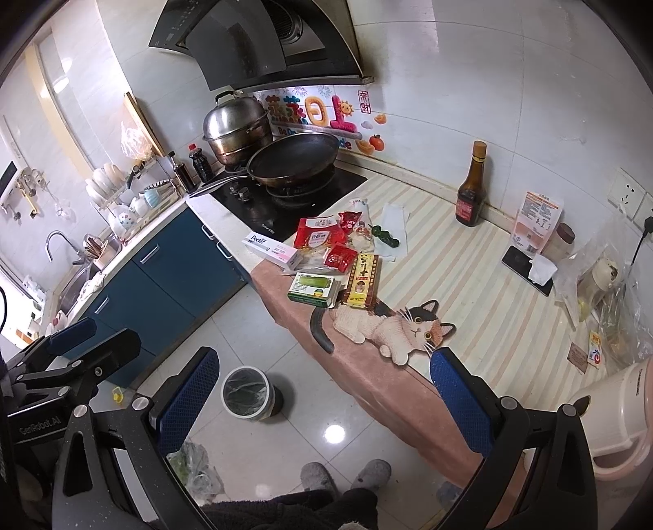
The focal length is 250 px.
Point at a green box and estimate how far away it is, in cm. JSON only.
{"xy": [314, 288], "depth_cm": 56.0}
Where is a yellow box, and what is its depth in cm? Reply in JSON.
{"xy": [362, 281], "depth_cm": 55.4}
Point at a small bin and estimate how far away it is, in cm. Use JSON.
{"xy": [248, 391], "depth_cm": 110.9}
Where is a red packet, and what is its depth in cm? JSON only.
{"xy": [319, 237], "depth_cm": 67.6}
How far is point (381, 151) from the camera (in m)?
0.77
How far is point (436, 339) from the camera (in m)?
0.46
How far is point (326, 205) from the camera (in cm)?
77.0
